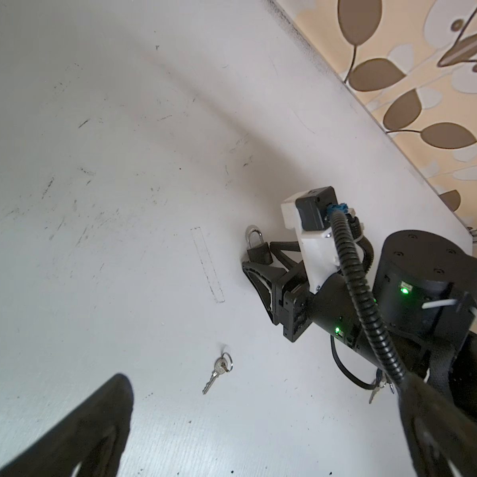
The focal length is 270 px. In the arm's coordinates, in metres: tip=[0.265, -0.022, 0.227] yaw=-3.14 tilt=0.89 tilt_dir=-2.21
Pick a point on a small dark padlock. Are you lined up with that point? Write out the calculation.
Small dark padlock: pixel (258, 252)
Spot straight below the gripper: (134, 331)
Error right in the picture: about 0.137 m
Error up in the picture: about 0.084 m
Picture right, in the arm's axes = (cos(yaw), sin(yaw)) = (cos(-3.14), sin(-3.14)) = (-1.000, -0.002)
Picture up, in the arm's axes = (-sin(yaw), cos(yaw)) = (0.002, -1.000)
Move = error right * picture right + error up * picture up = 0.137 * (-1.000, -0.002) + 0.084 * (0.002, -1.000) = (-0.137, -0.084) m
Target = tip + move = (0.265, -0.022) + (-0.137, -0.084) = (0.128, -0.106) m
Length of the move = sqrt((-0.137)^2 + (-0.084)^2) = 0.161 m
Lined up (within 0.02 m)? 0.161 >= 0.02, so no
